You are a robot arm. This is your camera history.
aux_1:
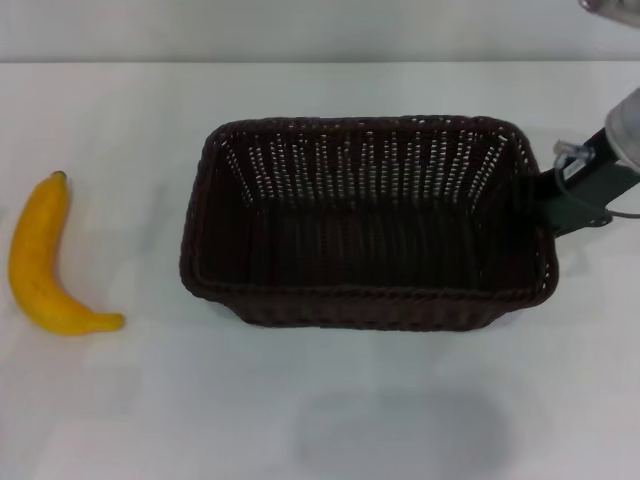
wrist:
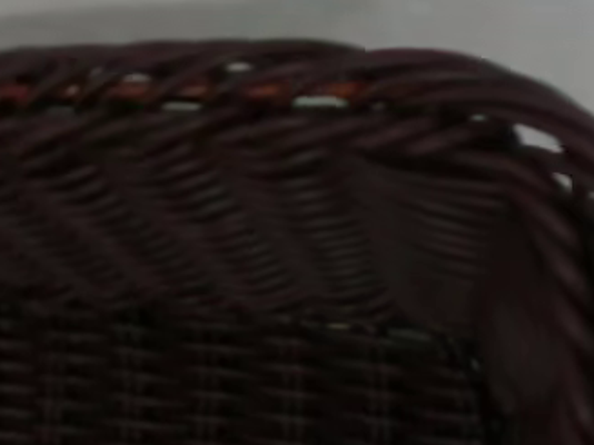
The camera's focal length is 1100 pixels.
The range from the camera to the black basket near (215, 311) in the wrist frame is 30 cm.
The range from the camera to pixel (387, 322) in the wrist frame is 29 cm.
